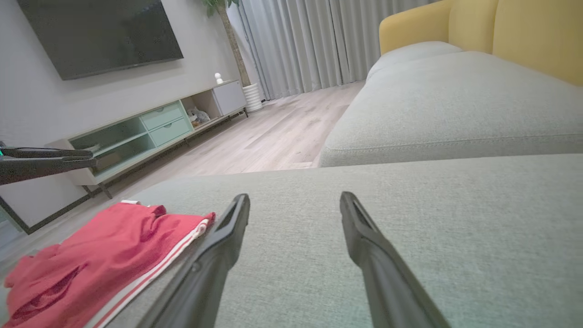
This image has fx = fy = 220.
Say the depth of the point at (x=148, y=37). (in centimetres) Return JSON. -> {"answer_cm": 210}
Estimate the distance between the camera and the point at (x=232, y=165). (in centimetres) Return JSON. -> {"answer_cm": 157}
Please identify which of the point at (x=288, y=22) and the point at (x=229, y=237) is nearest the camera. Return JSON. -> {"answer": "point at (x=229, y=237)"}
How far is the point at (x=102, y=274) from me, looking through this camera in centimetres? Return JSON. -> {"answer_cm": 19}
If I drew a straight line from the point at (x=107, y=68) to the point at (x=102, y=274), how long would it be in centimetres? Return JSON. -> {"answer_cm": 236}
